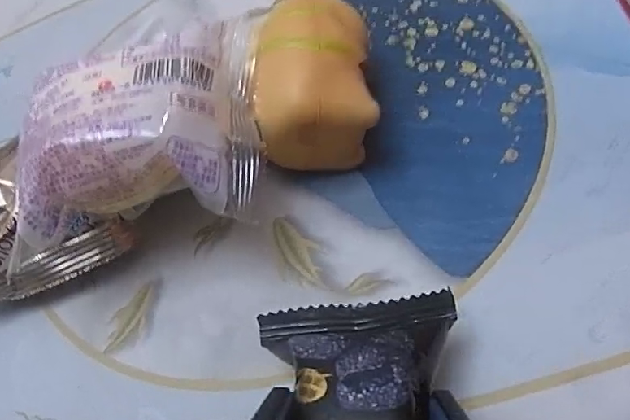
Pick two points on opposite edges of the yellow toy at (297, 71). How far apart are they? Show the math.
Physical size ~ 4.3 cm
Edges: (248, 79), (366, 61)
Apparent size = sqrt((366 - 248)**2 + (79 - 61)**2) = 119 px
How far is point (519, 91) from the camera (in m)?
0.239
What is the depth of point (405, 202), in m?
0.222
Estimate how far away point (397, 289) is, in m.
0.206
